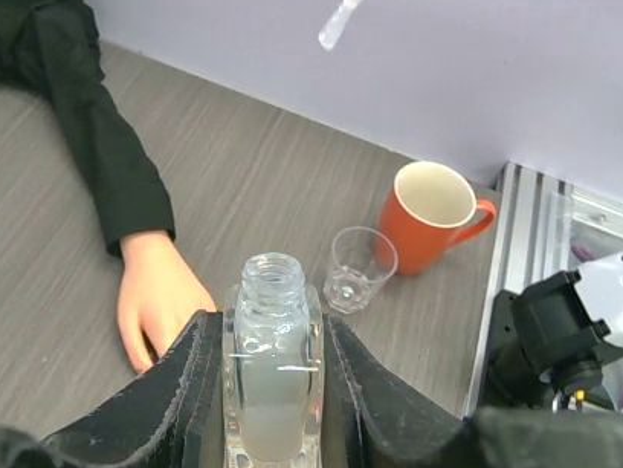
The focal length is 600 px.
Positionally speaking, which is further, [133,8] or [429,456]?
[133,8]

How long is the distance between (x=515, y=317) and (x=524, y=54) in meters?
0.32

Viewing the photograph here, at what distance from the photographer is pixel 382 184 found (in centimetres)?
72.8

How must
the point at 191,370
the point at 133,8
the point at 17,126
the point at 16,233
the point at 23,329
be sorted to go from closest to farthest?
the point at 191,370
the point at 23,329
the point at 16,233
the point at 17,126
the point at 133,8

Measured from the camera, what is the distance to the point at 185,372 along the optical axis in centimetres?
10.2

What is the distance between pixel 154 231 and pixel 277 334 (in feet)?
1.53

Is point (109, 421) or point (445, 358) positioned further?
point (445, 358)

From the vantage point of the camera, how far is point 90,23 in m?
0.73

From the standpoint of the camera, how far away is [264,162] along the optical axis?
0.71 m

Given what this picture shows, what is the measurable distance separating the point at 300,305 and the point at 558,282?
1.379 ft

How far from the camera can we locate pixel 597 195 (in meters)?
0.78

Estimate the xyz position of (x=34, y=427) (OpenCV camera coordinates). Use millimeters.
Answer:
(-227, 158, 474)

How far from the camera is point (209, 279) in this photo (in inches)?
23.43

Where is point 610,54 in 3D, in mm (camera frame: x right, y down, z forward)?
(315, -189, 650)

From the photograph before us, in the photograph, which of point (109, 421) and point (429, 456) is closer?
point (429, 456)

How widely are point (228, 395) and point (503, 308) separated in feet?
1.85

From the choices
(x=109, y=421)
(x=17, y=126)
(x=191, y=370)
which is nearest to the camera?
(x=109, y=421)

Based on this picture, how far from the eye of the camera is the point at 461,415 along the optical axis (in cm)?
56.6

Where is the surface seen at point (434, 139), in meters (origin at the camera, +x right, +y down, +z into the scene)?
(0.157, -0.120, 0.784)

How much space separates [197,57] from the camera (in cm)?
79.0

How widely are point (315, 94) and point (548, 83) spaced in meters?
0.28

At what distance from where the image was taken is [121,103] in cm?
71.7

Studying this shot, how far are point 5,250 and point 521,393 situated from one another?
0.51 m
